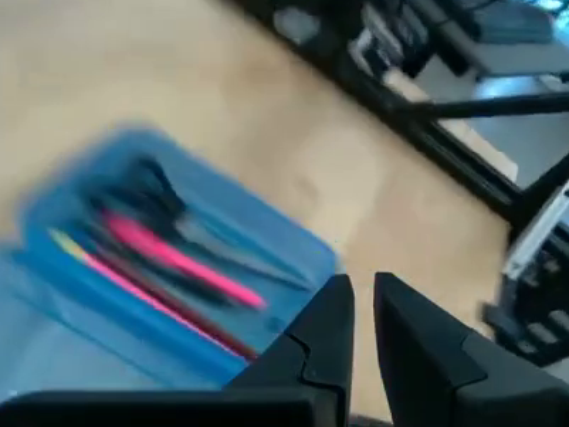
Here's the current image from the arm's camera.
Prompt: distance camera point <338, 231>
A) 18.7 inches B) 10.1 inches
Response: A

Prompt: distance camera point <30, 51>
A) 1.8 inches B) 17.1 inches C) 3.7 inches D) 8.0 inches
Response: B

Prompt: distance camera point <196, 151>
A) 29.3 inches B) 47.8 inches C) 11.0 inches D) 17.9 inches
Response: D

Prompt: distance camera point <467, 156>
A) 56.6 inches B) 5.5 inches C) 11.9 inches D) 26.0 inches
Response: D

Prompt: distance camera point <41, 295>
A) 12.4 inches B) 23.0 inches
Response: A

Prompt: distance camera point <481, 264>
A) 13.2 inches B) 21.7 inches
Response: B

